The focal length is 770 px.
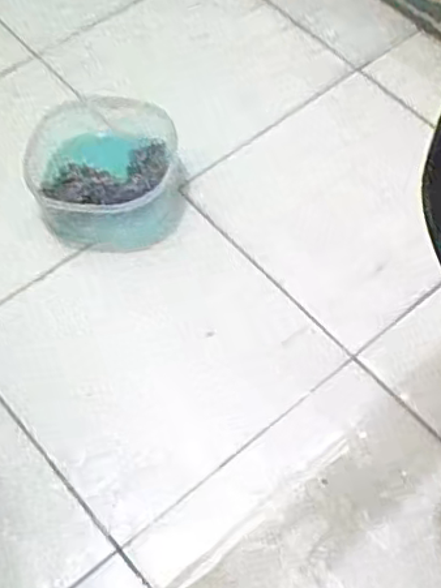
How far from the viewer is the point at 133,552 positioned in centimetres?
59.6

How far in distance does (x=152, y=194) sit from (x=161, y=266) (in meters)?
0.070

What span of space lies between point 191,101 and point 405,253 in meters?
0.448

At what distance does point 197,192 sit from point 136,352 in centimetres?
17.5

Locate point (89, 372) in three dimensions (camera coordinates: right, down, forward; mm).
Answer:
(-117, 70, 698)

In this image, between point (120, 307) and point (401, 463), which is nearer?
point (401, 463)

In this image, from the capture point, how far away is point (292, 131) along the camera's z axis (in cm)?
81.9

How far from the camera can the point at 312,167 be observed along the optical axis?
0.794 metres

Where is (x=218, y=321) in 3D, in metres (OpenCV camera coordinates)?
(-0.002, 0.026, 0.717)

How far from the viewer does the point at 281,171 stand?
79.4cm

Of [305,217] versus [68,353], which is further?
[305,217]

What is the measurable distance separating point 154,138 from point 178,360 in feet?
0.730

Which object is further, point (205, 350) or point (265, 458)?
point (205, 350)

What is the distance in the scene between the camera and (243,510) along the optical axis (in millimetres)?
614

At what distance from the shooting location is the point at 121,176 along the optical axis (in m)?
0.749

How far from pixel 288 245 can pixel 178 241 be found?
0.108 m

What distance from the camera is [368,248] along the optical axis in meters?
0.753

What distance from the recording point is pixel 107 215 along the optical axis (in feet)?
2.392

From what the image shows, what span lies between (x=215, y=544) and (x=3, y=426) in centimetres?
21.2

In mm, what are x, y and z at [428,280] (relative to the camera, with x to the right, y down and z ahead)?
(200, -13, 731)

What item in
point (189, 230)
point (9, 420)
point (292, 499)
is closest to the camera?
point (292, 499)

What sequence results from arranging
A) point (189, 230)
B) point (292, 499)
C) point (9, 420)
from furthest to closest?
point (189, 230) → point (9, 420) → point (292, 499)

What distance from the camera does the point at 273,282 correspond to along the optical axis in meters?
0.737
